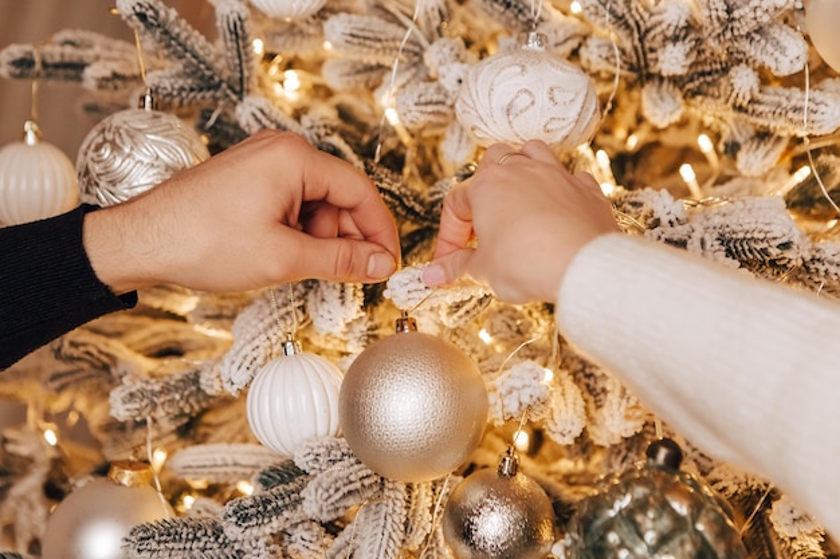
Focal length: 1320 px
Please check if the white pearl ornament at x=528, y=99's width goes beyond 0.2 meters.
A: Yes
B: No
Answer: B
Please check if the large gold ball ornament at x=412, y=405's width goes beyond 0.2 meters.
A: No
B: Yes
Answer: A
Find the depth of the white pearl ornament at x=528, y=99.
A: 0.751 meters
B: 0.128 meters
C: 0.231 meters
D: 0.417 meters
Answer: A
